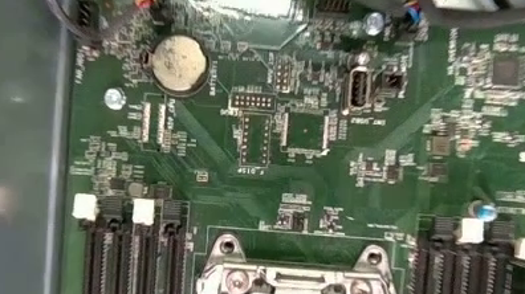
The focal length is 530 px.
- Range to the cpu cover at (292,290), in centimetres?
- 19.4 centimetres.
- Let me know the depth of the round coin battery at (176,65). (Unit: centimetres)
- Close to 19.0 centimetres.
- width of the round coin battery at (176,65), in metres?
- Probably around 0.022 metres.
